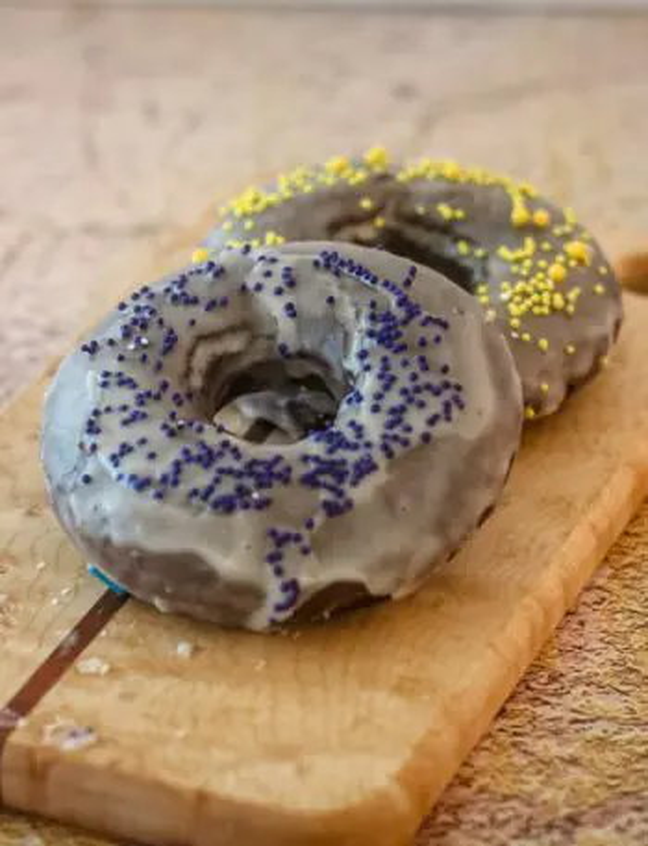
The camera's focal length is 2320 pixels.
> Need depth of the donut with yellow sprinkles at pixel (461, 247) from the camera. (Unit: inches)
Around 19 in.
> Which is farther out, the spot at pixel (597, 176) or the spot at pixel (258, 572)?
The spot at pixel (597, 176).
> distance from the spot at pixel (635, 582) to the donut with yellow sprinkles at pixel (461, 247), in inches?
Around 3 in.
> depth from camera for the spot at pixel (635, 582)
(Unit: inches)
Around 17 in.
> What's the range from the camera to the spot at pixel (484, 484), in inches?
Around 16 in.
> What's the spatial distance between the spot at pixel (484, 484) and the spot at pixel (597, 176), in inches?
Around 8 in.
